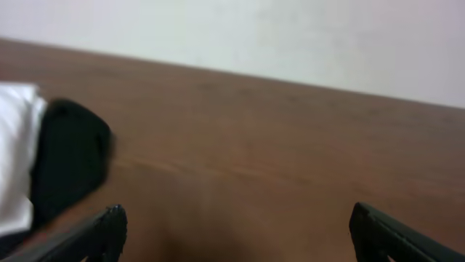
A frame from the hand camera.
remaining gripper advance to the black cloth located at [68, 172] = 5.0in
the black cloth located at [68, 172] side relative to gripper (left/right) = Left
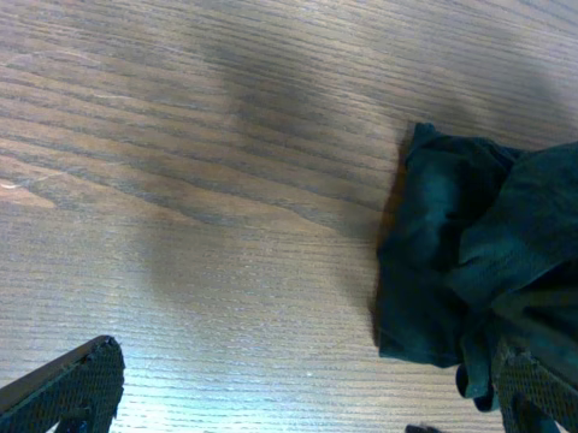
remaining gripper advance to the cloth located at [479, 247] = 4.3in
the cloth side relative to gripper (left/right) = Right
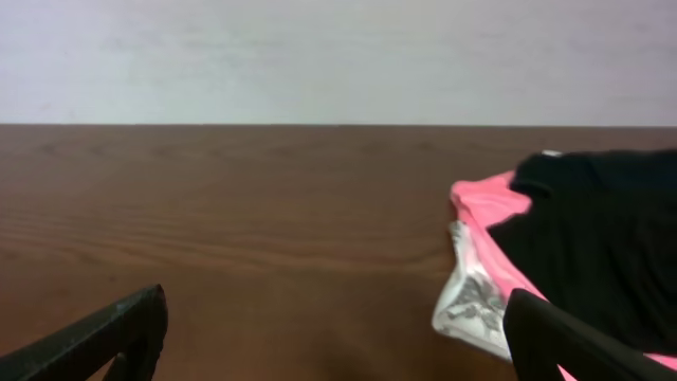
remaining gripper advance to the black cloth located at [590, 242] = 6.9in
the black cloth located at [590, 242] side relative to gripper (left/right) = Right
